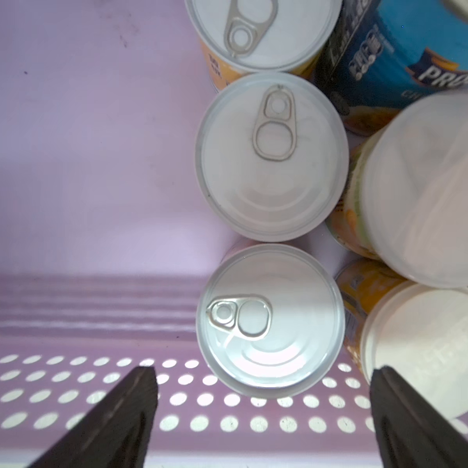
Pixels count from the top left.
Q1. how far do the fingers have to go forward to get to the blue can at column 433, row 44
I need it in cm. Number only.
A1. 4.9

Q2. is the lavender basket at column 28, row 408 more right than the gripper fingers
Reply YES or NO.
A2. NO.

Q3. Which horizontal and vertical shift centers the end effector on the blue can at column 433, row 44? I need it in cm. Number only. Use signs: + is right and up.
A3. [5.8, 10.2]

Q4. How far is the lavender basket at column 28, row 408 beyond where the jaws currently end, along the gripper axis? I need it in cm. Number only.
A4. 1.8

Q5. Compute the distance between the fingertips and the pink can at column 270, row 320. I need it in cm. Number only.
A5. 4.2

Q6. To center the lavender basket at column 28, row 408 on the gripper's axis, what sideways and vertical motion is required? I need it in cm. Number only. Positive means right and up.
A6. [-12.2, -4.6]

